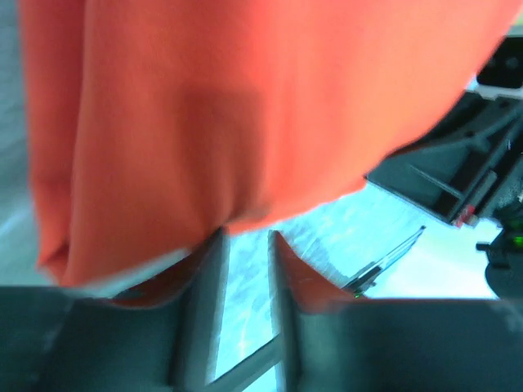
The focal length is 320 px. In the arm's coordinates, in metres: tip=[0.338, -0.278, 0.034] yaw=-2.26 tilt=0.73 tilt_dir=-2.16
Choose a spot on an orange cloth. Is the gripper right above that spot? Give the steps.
Orange cloth: at (185, 118)
Spot straight below the gripper: (234, 223)
Gap right in the picture ~ -0.012 m
Gap up in the picture ~ 0.062 m
Picture right, in the arm's axes = (cos(yaw), sin(yaw)) = (cos(-2.26), sin(-2.26)) = (-0.636, -0.772)
Picture up, in the arm's axes = (-sin(yaw), cos(yaw)) = (0.772, -0.636)
Move = gap right * picture right + gap up * picture up = -0.012 * (-0.636, -0.772) + 0.062 * (0.772, -0.636) = (0.055, -0.030) m
Target = tip + move = (0.338, -0.278) + (0.055, -0.030) = (0.393, -0.308) m
Length of the move = sqrt(0.055**2 + (-0.030)**2) = 0.063 m
Lined up (within 0.02 m)? 0.063 >= 0.02, so no
